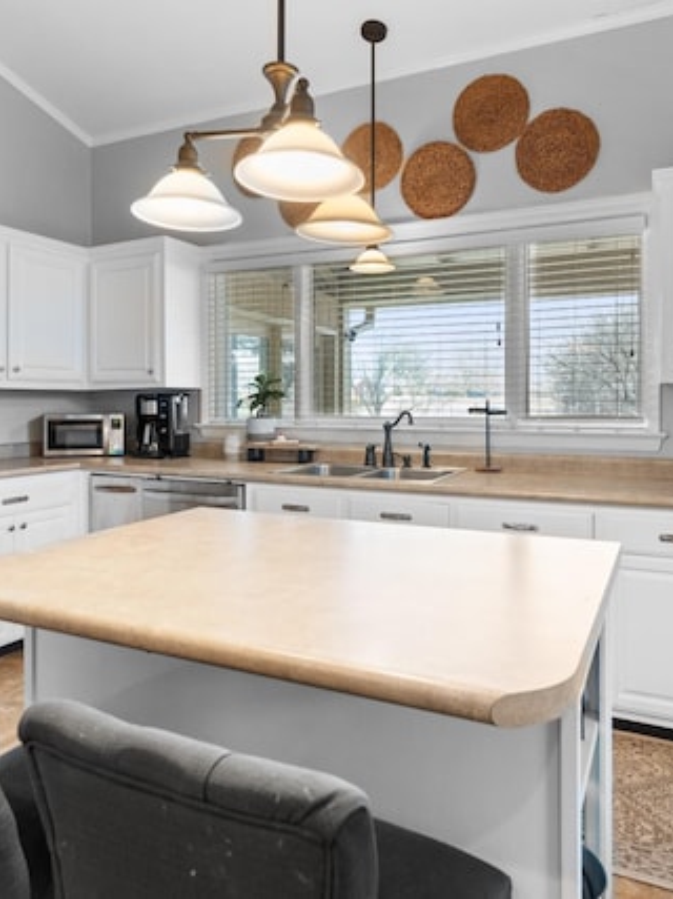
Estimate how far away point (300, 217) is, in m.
3.959
